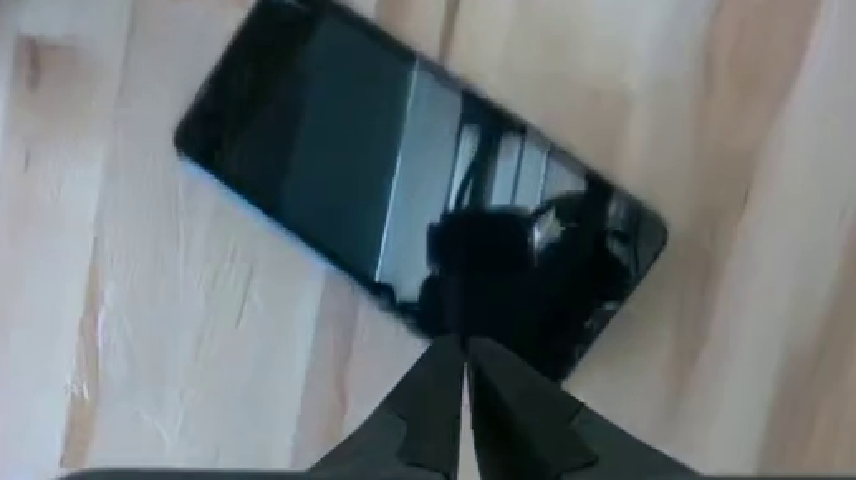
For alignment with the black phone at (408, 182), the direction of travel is left.
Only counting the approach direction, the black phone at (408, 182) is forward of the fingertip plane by 0.079m.
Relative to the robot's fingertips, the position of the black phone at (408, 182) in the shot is higher.
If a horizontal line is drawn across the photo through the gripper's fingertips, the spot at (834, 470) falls below it.
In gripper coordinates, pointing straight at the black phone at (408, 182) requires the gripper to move up.
